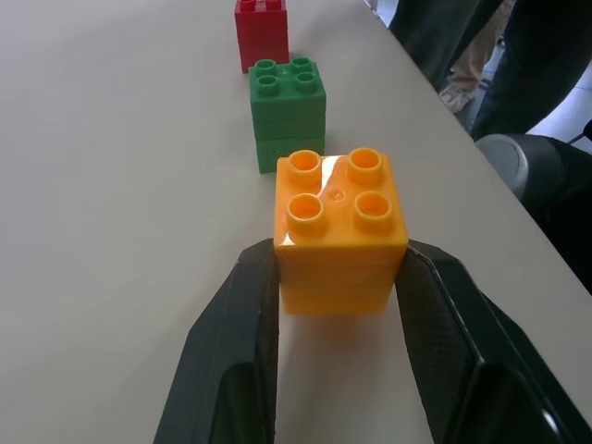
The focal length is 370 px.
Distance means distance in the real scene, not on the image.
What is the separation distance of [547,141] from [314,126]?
282 mm

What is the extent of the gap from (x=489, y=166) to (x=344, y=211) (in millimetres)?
111

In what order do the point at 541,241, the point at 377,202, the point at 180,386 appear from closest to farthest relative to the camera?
the point at 180,386 < the point at 377,202 < the point at 541,241

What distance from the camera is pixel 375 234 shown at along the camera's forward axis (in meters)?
0.09

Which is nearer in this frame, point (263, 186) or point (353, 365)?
point (353, 365)

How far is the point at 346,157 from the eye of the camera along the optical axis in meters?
0.11

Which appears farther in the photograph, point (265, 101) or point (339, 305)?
point (265, 101)

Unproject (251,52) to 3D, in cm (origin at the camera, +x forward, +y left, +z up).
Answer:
(22.4, 2.8, 10.6)

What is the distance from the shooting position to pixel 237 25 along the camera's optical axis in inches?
8.33

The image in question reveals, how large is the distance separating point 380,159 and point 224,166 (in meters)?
0.10

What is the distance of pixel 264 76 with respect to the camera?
156 millimetres

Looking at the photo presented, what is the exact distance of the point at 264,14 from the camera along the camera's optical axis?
20.8 centimetres

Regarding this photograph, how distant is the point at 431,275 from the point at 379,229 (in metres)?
0.02

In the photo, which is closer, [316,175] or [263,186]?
[316,175]

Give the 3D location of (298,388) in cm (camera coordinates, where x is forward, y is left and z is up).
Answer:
(10.1, -0.1, -4.6)

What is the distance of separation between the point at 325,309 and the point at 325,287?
1.3 centimetres

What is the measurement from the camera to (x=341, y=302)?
0.11 meters

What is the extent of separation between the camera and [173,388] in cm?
5.8

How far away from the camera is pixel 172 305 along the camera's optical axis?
0.12m

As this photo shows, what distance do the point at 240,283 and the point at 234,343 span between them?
0.050 ft

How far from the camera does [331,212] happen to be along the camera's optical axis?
94mm

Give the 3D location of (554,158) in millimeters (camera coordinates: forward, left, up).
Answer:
(320, -229, 58)

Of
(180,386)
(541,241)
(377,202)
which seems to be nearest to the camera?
(180,386)
